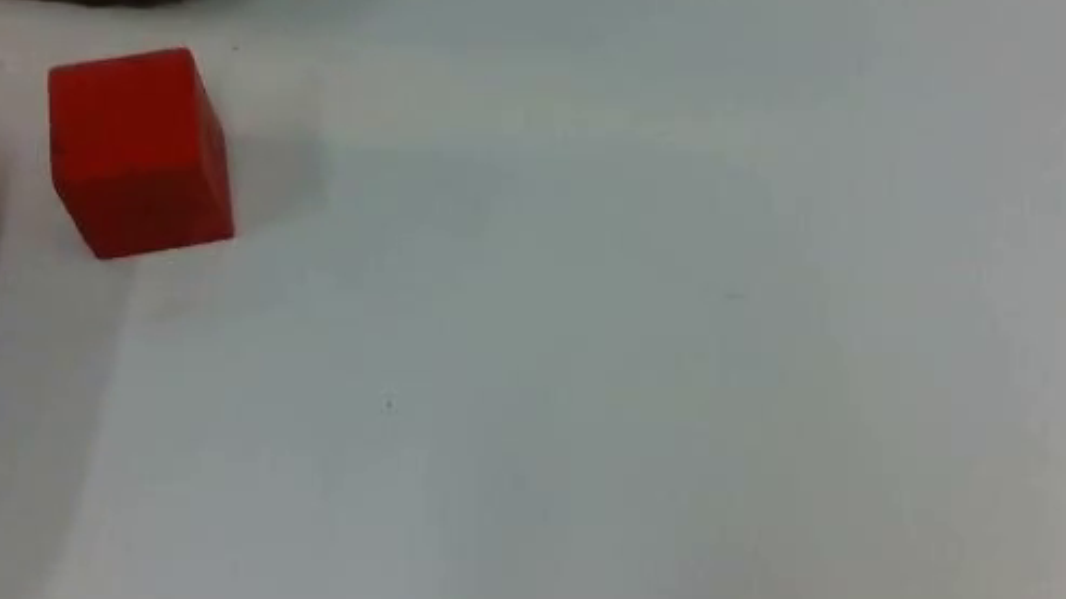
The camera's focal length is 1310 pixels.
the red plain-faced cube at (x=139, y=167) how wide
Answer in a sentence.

The breadth of the red plain-faced cube at (x=139, y=167) is about 0.061 m.

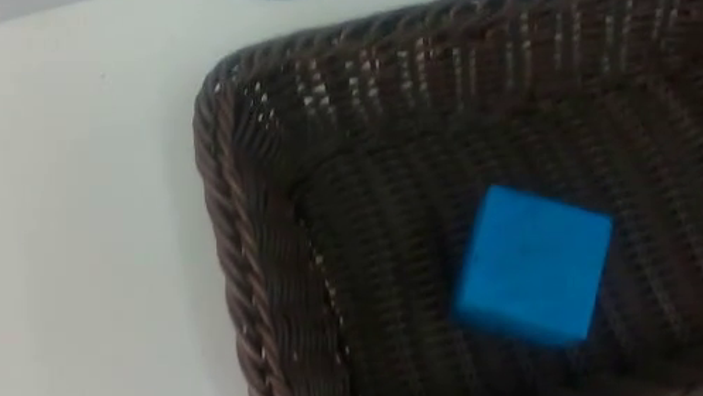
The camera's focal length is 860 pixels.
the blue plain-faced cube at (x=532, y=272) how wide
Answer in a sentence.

The breadth of the blue plain-faced cube at (x=532, y=272) is about 0.051 m.

